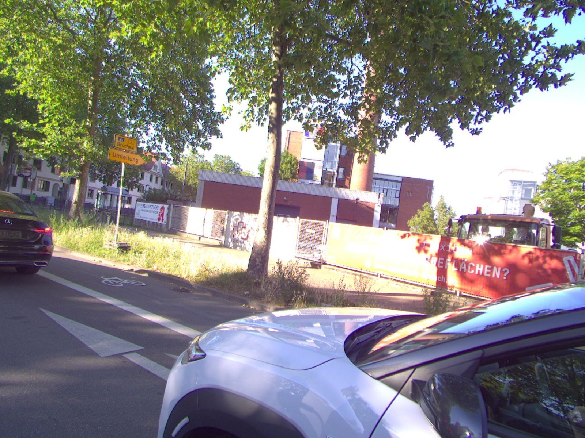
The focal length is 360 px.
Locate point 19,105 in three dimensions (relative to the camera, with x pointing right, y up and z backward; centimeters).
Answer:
(-2184, 876, -2879)

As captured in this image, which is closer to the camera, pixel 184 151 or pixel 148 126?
pixel 148 126

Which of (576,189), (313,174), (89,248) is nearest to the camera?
(89,248)

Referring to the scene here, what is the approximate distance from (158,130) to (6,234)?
15.0 meters

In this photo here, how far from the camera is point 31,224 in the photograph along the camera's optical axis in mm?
5834

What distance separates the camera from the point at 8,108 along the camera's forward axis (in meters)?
29.0

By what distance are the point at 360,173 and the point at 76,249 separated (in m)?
48.0

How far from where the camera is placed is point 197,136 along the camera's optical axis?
20011mm

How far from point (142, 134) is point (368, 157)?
12806 mm

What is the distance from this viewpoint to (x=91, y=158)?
51.2 feet

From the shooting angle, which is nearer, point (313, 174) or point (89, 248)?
point (89, 248)

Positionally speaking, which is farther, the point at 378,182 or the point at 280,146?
the point at 378,182

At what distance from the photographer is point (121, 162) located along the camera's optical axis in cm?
1083

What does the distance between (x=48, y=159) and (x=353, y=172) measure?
45.5 m

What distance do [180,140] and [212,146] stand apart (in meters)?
2.45

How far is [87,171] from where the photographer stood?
15863mm

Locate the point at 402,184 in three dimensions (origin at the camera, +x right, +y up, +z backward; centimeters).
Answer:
(1900, 571, -6277)

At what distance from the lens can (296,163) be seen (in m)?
53.6

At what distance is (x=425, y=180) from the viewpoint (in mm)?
62659

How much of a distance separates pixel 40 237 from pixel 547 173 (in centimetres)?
3103

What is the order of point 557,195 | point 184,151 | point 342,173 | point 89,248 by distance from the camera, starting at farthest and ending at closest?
point 342,173 → point 557,195 → point 184,151 → point 89,248

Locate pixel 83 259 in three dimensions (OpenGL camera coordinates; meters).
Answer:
(-5.66, -1.06, -9.66)

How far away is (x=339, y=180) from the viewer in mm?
63207
